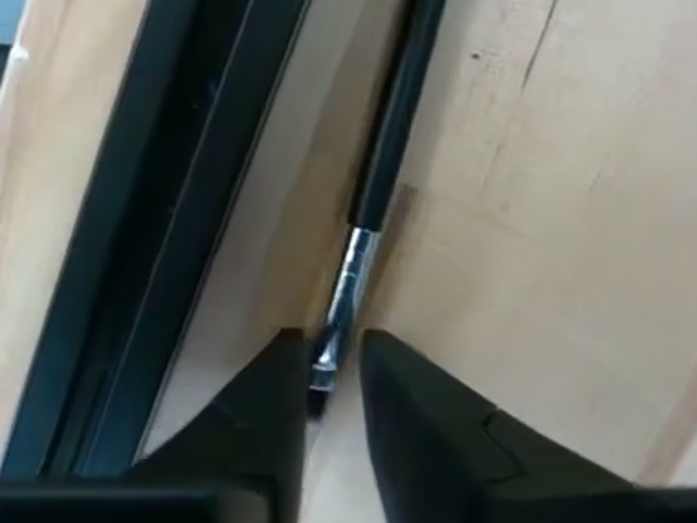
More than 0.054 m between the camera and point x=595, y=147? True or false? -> true
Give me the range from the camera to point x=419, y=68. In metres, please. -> 0.091 m
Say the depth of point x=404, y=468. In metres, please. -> 0.083 m
